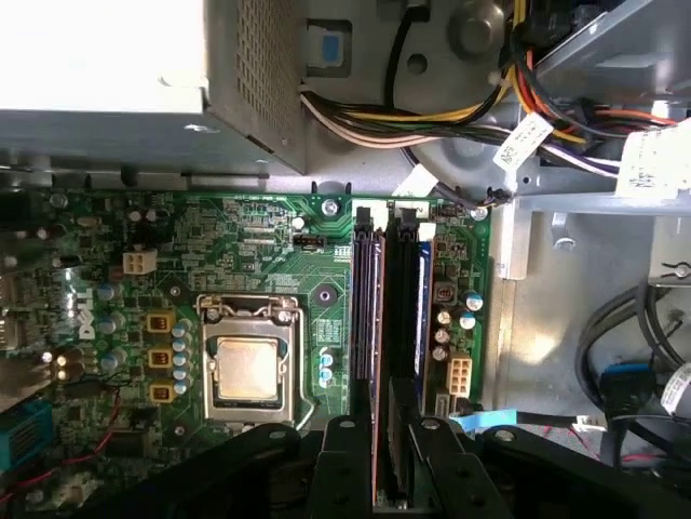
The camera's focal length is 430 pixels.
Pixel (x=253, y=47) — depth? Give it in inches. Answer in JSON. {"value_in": 3.7}
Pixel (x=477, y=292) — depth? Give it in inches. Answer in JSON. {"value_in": 8.4}
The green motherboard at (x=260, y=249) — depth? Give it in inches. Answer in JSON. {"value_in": 8.3}
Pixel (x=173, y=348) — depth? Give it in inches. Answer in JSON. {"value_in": 8.4}
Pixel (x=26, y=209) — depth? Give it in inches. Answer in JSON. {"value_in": 8.0}
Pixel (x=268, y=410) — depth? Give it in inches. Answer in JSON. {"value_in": 8.5}
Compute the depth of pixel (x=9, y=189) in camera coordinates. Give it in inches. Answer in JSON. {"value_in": 7.8}
